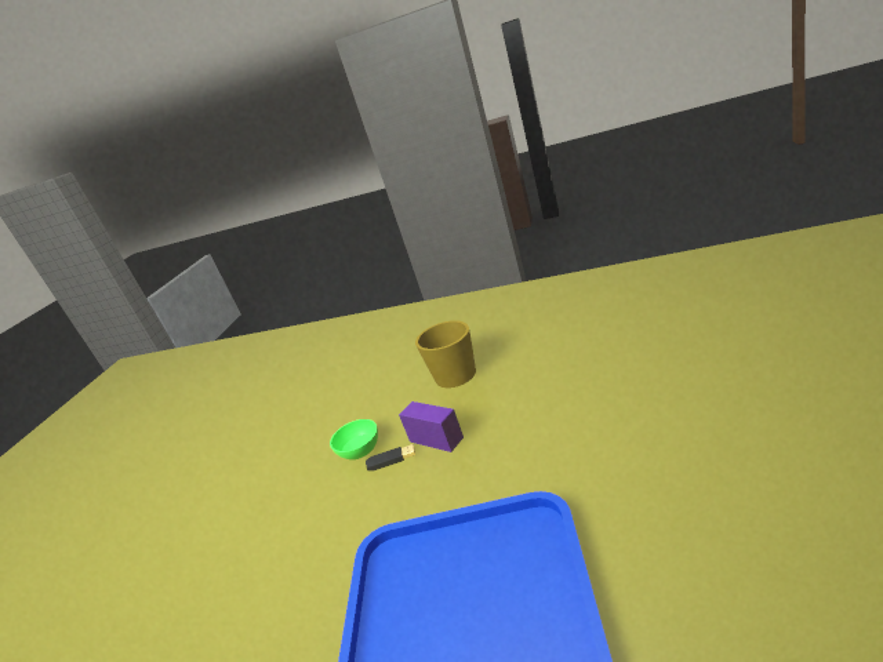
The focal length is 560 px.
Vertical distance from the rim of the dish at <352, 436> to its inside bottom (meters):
0.015
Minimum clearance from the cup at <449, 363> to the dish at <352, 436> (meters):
0.088
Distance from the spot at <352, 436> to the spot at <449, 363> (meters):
0.129
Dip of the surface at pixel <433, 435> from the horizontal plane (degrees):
90
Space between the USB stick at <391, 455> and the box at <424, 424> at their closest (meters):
0.006
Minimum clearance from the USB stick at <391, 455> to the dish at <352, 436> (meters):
0.009
